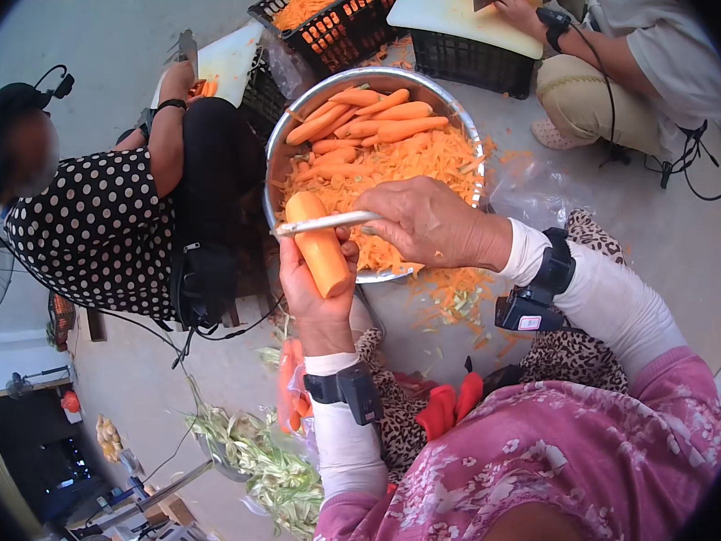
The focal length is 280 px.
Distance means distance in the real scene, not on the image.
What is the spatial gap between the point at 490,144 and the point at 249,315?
92.5cm

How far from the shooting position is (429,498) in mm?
174

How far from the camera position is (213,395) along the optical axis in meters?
0.988

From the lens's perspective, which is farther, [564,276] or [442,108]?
[442,108]

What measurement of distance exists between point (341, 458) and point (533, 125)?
87.3 cm

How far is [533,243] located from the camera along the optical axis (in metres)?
0.200

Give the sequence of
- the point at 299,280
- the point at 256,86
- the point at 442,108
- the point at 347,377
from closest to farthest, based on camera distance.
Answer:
the point at 347,377
the point at 299,280
the point at 442,108
the point at 256,86

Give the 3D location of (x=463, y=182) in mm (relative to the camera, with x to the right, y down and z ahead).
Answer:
(222, -187, 546)

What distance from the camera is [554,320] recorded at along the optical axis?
215mm

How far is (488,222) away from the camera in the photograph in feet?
0.710

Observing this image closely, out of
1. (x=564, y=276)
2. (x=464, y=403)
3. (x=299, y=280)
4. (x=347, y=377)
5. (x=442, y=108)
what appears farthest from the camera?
(x=442, y=108)

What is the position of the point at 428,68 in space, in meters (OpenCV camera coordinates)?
(0.208, -0.595, 0.642)

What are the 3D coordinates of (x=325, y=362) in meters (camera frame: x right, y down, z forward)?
(-0.038, 0.102, 0.294)

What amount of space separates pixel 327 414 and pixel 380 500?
0.407ft

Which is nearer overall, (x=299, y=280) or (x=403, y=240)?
(x=403, y=240)

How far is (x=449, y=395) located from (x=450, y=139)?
1.810 feet

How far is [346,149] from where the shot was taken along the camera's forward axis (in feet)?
2.351

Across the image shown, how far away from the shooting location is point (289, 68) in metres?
0.652

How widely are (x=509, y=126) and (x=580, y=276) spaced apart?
65.9cm

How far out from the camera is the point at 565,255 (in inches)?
7.58

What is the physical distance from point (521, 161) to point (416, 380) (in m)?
0.661

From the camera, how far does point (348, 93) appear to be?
2.069 feet

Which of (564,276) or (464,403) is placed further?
(464,403)
